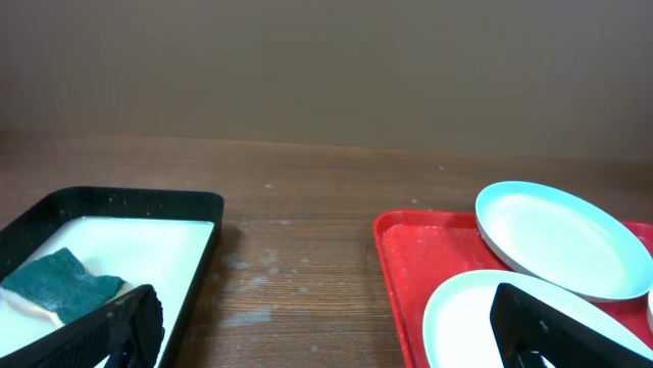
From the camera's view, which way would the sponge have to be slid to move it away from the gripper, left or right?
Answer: left
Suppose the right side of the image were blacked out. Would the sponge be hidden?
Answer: no
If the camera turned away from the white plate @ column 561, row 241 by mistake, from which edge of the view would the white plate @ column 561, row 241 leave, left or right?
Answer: right
